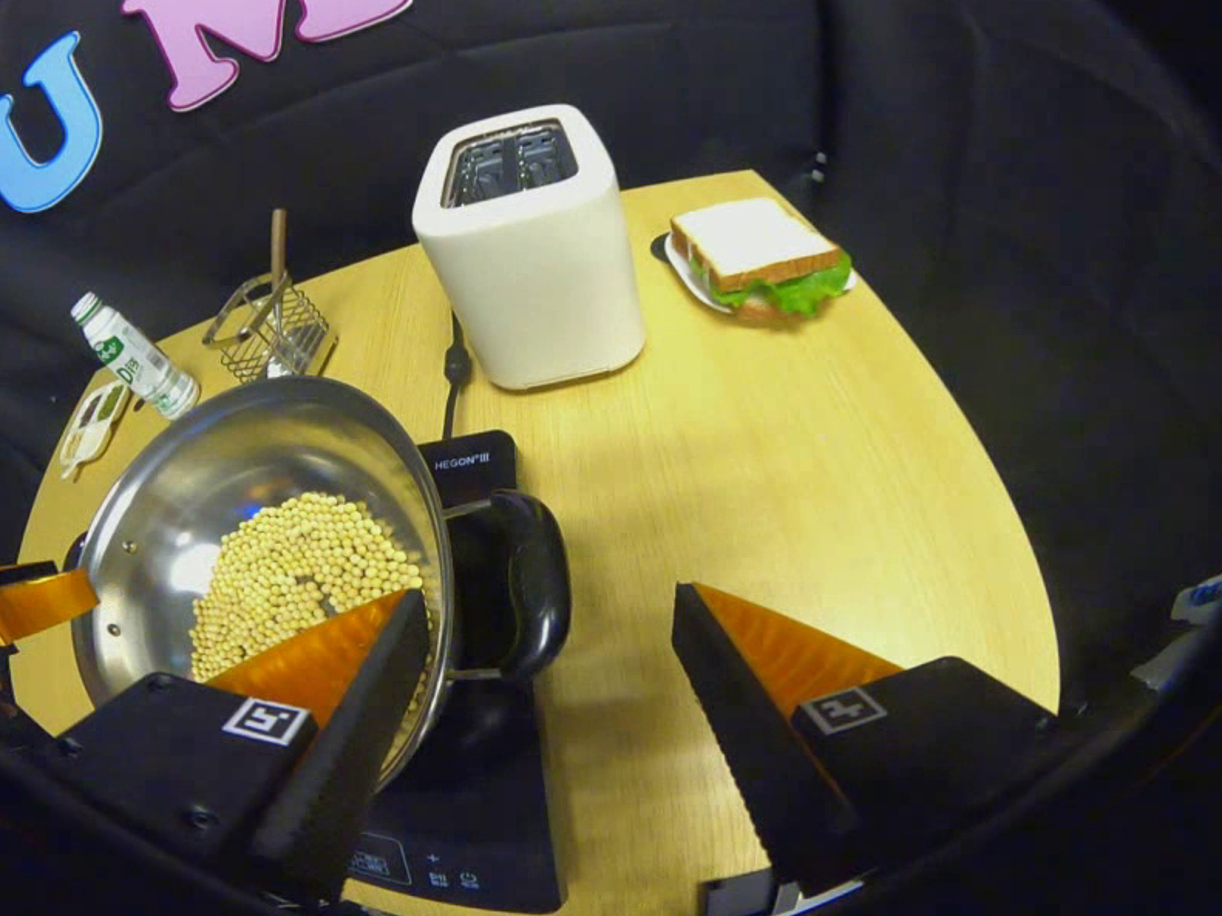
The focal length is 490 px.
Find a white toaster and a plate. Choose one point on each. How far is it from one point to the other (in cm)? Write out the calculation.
White toaster: at (526, 249), depth ≈ 27.0 cm
Plate: at (688, 275), depth ≈ 39.0 cm
Difference across the image ≈ 13.2 cm
Depth difference = 39.0 − 27.0 = 12.0 cm
Total distance = √(difference across the image² + depth difference²) = √(13.2² + 12.0²) = 17.8 cm
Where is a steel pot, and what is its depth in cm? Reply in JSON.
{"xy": [201, 512], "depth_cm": 26.2}
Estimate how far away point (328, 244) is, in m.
0.694
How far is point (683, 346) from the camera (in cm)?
36.0
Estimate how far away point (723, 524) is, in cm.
26.3
